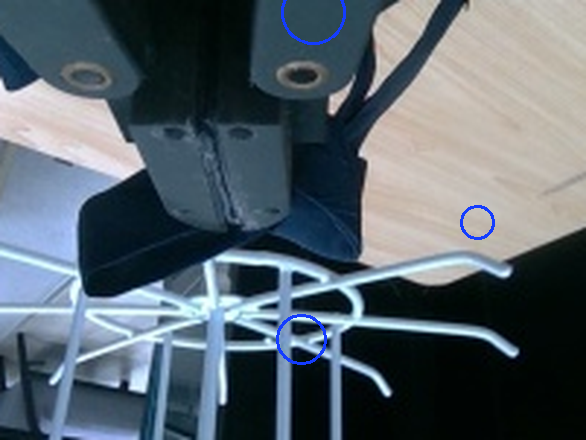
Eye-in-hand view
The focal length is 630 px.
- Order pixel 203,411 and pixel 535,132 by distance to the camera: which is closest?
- pixel 203,411
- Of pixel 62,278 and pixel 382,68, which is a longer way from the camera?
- pixel 62,278
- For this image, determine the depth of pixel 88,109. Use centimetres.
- about 45.4 cm
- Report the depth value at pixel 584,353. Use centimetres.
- about 111.6 cm
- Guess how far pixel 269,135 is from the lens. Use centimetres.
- about 8.2 cm
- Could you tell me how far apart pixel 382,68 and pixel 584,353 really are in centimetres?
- about 91.0 cm
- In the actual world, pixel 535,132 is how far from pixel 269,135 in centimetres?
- about 41.4 cm
